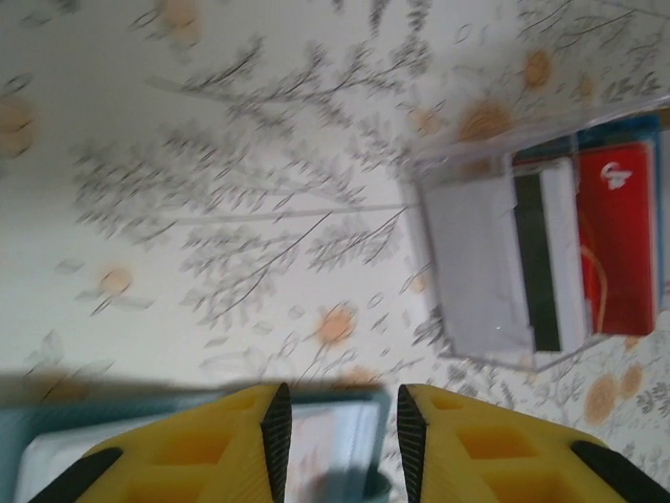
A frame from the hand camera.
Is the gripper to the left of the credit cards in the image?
yes
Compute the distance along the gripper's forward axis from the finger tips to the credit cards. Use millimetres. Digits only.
88
